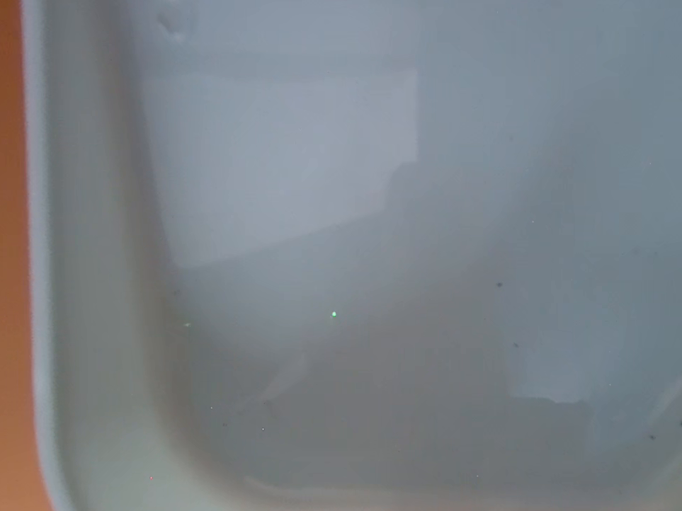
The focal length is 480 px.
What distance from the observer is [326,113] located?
0.11 m

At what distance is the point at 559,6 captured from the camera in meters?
0.10

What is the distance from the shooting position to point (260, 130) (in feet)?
0.38

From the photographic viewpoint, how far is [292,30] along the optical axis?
0.367 feet
